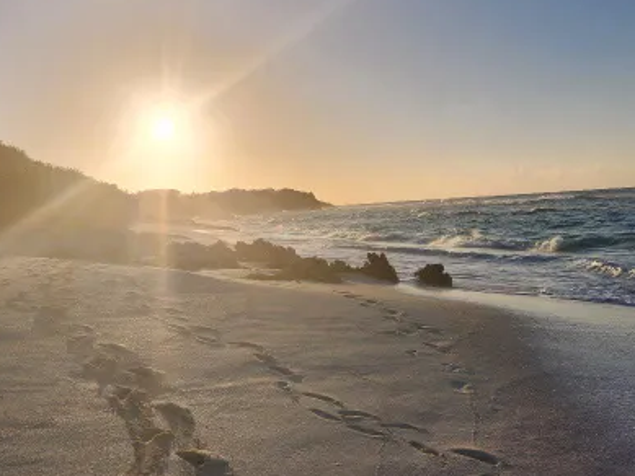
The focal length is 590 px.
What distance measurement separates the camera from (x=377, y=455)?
370 centimetres

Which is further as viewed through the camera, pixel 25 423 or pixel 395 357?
pixel 395 357

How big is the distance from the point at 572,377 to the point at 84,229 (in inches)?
549

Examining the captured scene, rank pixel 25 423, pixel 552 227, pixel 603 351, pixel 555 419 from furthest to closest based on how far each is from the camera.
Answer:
pixel 552 227 → pixel 603 351 → pixel 555 419 → pixel 25 423

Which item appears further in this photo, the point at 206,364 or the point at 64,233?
the point at 64,233

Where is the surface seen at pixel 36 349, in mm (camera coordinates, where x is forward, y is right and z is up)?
(4939, -2439, -979)

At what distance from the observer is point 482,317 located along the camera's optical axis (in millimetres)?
8729

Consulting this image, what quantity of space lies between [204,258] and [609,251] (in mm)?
13199

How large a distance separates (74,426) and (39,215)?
15834mm

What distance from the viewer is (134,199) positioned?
118ft

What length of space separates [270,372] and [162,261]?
28.3ft

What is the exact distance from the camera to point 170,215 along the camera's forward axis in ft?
148

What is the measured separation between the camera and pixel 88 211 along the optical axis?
77.8 ft

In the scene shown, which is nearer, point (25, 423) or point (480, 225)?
point (25, 423)

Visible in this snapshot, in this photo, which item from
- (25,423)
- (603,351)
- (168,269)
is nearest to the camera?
(25,423)

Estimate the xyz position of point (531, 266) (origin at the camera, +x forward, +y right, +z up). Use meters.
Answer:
(17.20, 5.68, -0.74)

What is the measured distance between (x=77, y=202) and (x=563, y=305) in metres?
18.6

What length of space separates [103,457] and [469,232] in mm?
27673

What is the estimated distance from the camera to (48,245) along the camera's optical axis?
13232mm

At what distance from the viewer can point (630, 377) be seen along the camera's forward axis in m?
5.93

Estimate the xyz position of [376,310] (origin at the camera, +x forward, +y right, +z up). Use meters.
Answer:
(8.65, 0.79, -1.01)

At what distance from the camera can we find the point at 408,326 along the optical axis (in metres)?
7.67

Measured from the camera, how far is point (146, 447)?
342cm
